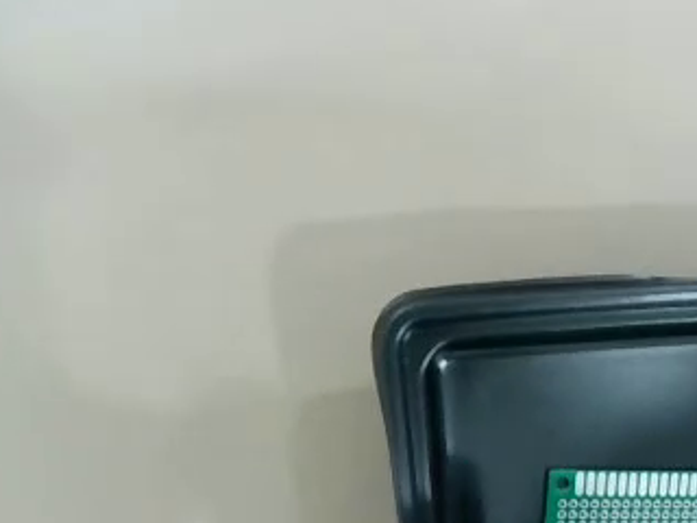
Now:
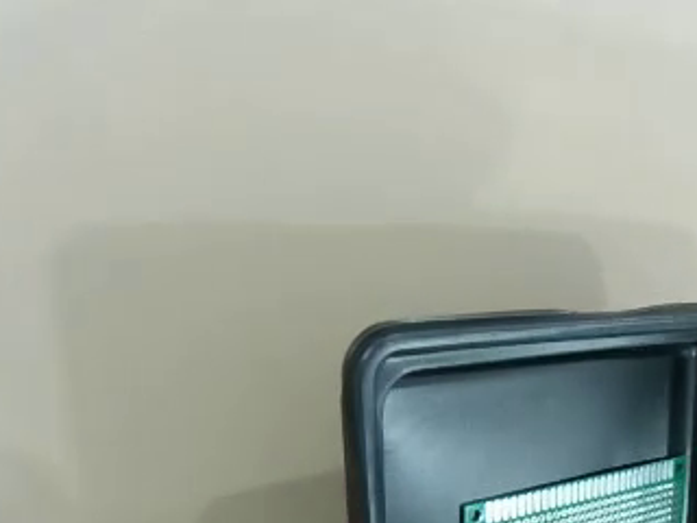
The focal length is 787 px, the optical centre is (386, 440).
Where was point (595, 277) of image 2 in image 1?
[89, 460]
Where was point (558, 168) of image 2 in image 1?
[30, 319]
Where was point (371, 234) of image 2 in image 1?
out of view
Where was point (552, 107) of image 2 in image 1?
[22, 234]
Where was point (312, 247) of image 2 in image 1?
out of view
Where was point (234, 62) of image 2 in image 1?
out of view
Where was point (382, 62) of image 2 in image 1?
out of view
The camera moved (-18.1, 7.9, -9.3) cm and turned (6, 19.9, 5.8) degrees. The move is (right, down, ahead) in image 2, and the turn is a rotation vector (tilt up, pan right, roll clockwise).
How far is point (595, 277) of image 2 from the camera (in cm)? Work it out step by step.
Same point in image 1: (89, 460)
Lens distortion: too large to triangulate
Depth by eye: about 22.7 cm
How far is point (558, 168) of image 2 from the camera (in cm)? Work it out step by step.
Same point in image 1: (30, 319)
Lens distortion: too large to triangulate
Depth by eye: about 21.8 cm
